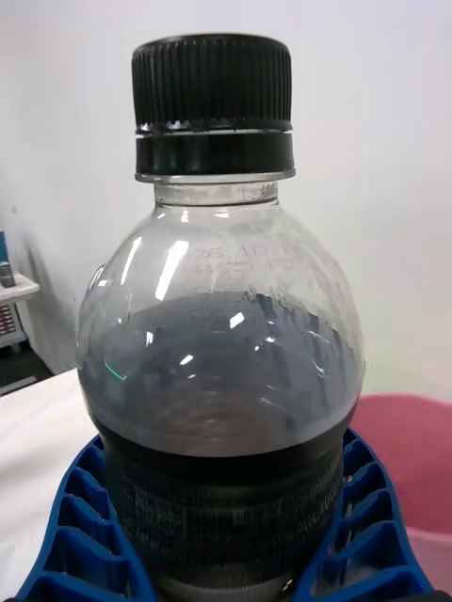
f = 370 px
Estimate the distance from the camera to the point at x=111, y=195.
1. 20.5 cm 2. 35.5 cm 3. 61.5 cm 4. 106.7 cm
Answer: 4. 106.7 cm
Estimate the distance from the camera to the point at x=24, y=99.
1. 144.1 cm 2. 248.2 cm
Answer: 1. 144.1 cm
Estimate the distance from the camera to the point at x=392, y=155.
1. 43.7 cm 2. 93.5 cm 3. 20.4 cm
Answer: 1. 43.7 cm
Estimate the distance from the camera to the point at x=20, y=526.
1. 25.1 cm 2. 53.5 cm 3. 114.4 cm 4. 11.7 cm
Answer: 2. 53.5 cm
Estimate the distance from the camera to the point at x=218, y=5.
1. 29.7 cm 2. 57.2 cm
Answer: 2. 57.2 cm
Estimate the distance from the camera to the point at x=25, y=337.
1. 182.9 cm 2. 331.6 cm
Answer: 2. 331.6 cm
